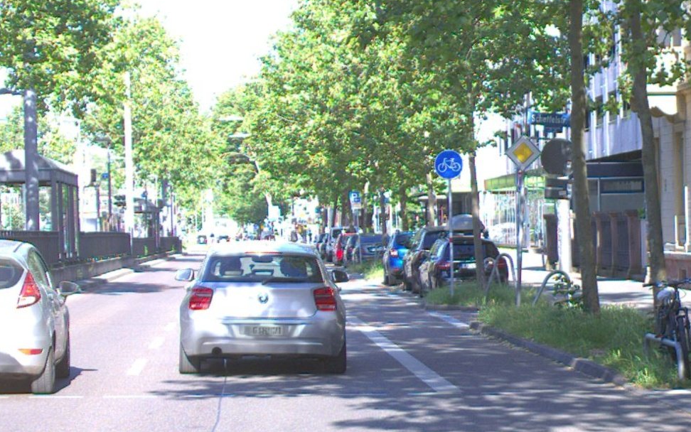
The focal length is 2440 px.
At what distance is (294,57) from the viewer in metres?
74.9

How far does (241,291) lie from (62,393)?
3.45 m

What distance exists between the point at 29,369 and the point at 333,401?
291 centimetres

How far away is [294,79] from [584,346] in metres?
44.6

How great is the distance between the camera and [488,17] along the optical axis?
1098 inches

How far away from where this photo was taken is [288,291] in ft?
81.3

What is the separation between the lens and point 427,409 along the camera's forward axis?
2149cm

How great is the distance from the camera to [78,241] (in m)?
64.5

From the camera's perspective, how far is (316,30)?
75.1 m

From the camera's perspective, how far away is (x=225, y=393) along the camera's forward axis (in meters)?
24.1

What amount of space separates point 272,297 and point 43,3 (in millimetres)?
26499

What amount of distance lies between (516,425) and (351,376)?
5921 millimetres

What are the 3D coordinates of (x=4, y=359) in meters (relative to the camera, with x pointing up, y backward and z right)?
(-1.26, -21.61, -3.00)

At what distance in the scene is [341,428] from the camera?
19.2m

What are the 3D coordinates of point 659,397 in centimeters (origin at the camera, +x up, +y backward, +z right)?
(-168, -2255, 292)

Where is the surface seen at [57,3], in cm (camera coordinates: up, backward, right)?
(412, -4791, -562)

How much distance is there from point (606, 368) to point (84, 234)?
4068cm

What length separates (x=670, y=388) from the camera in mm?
22894
